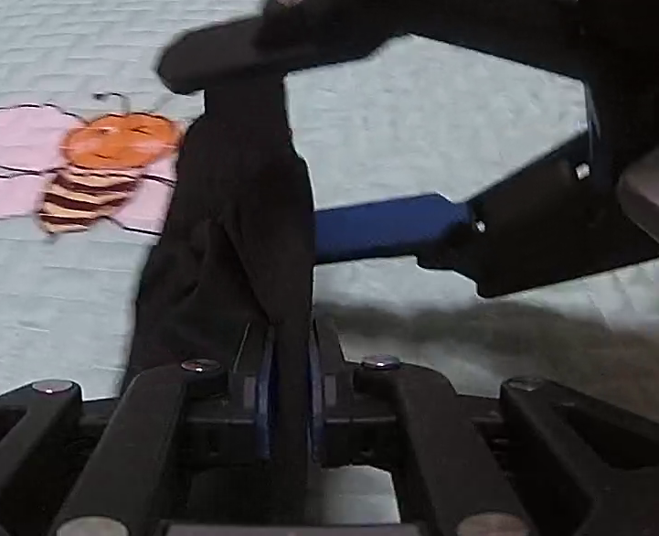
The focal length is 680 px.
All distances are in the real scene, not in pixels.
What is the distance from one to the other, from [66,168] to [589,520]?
259mm

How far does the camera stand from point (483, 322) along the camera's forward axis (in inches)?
9.12

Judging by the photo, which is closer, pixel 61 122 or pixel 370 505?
pixel 370 505

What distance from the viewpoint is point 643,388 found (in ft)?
0.700

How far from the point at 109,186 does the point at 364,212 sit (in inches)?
5.10

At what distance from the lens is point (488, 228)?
0.177 metres

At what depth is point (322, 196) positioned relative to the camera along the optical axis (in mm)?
272

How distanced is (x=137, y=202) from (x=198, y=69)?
0.129 meters

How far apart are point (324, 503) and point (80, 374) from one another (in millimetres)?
89

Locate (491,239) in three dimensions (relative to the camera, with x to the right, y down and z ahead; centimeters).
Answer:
(4.3, -0.7, 17.7)

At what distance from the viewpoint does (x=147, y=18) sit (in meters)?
0.369

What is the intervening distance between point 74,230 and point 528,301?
17.2cm

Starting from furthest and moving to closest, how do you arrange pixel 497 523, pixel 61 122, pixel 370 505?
1. pixel 61 122
2. pixel 370 505
3. pixel 497 523

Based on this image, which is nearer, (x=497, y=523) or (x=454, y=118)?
(x=497, y=523)

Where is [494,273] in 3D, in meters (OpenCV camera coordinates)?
(0.045, 0.002, 0.184)

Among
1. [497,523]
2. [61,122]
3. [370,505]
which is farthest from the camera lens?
[61,122]

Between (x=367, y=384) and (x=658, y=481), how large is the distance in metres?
0.048

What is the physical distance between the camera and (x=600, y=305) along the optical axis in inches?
9.36

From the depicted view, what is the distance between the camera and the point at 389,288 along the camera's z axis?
0.786 feet

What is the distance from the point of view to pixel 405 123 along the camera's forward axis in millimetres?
309

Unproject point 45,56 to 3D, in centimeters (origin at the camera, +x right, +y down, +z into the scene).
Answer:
(-15.5, -11.3, 33.4)

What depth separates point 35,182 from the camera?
26.5cm
